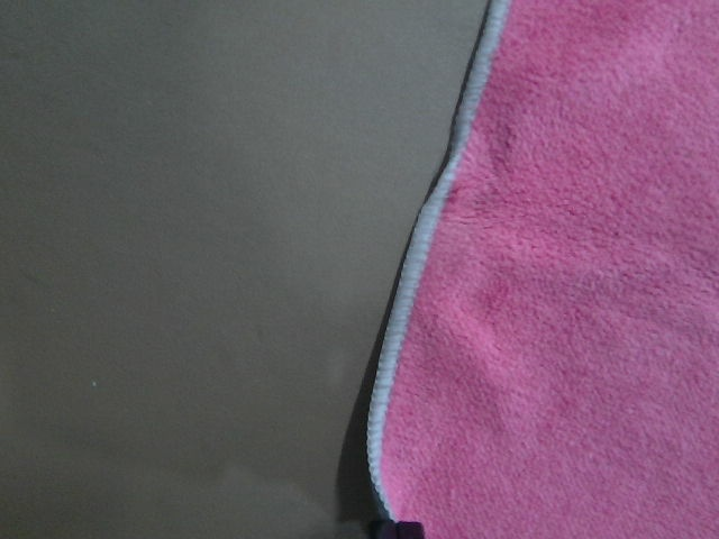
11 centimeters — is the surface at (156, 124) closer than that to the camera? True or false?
False
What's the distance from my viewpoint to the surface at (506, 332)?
17.4 centimeters
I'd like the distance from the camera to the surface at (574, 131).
17.3 centimeters
